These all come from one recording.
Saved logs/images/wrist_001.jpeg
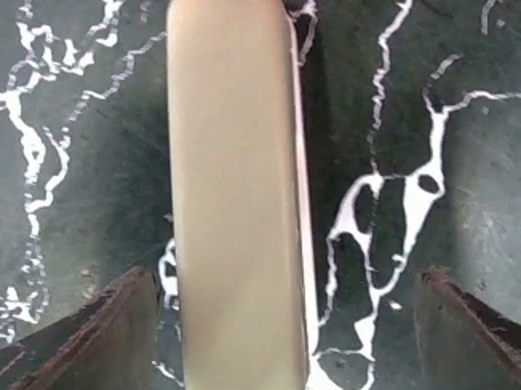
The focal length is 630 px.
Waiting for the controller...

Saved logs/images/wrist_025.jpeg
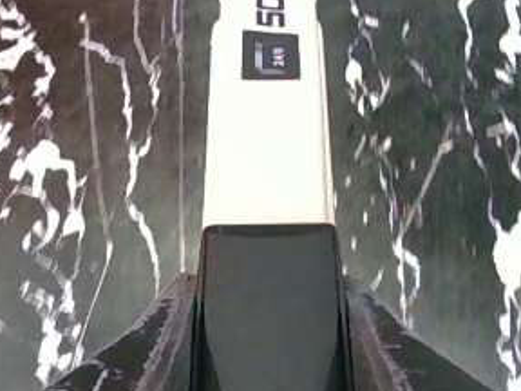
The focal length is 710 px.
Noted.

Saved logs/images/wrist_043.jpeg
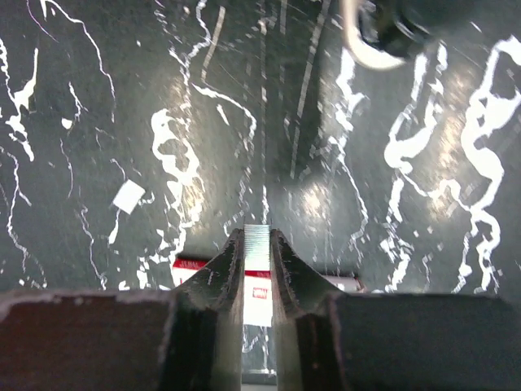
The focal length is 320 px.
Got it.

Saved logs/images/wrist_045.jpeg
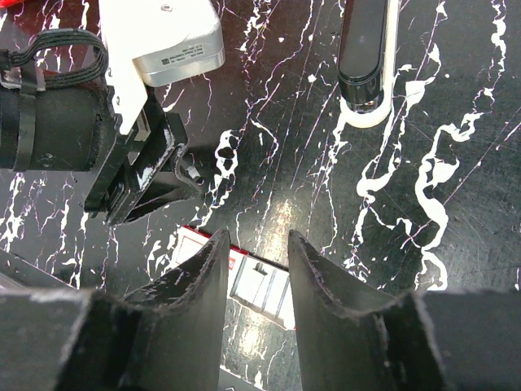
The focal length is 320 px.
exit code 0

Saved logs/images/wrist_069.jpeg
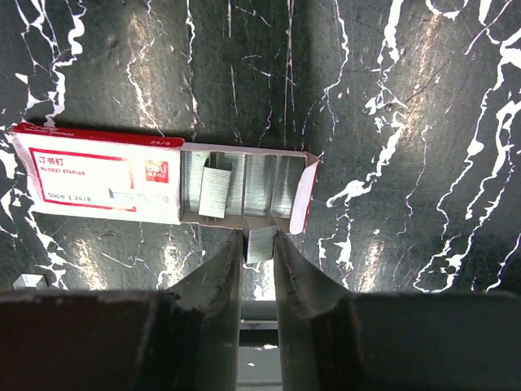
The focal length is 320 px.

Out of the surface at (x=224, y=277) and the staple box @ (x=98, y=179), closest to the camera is the surface at (x=224, y=277).
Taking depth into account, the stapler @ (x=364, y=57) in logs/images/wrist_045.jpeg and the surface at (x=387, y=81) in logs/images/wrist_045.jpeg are 48 mm apart.
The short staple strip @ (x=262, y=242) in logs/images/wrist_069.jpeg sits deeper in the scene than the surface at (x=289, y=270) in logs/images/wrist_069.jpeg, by 41 mm.
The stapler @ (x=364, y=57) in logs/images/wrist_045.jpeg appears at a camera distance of 188 mm.
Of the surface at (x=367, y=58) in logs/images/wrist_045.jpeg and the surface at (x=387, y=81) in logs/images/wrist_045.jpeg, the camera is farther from the surface at (x=387, y=81) in logs/images/wrist_045.jpeg.
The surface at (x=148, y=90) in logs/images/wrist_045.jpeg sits 165 mm from the camera.
